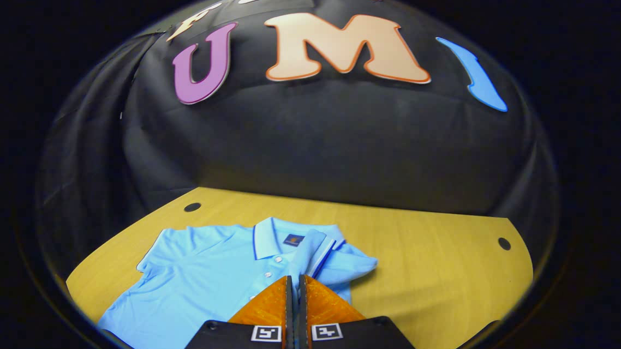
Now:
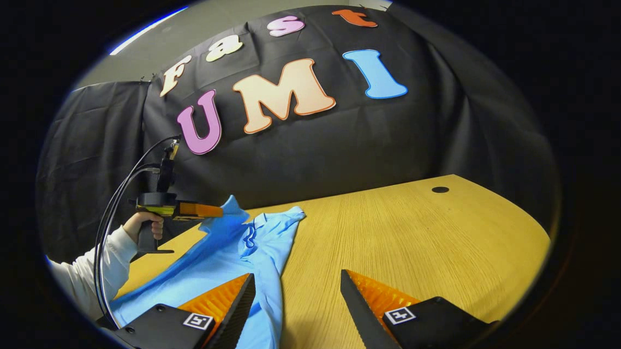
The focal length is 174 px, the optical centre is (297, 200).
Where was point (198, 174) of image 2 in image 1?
[180, 131]
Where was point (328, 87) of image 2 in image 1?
[421, 59]
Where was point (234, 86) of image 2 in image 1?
[268, 21]
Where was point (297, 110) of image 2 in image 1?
[368, 66]
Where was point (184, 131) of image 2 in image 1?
[176, 74]
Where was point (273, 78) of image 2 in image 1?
[335, 21]
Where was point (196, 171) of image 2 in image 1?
[178, 127]
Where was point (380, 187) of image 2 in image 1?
[440, 213]
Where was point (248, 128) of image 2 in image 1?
[273, 73]
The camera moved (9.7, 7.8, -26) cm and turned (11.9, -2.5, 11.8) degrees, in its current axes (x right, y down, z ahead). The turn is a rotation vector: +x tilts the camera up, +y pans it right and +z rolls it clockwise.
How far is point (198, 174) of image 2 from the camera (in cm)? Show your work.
In image 1: (180, 131)
Lens distortion: too large to triangulate
Depth by eye ≈ 74.1 cm
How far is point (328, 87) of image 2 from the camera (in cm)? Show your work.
In image 1: (421, 59)
Lens distortion: too large to triangulate
Depth by eye ≈ 49.1 cm
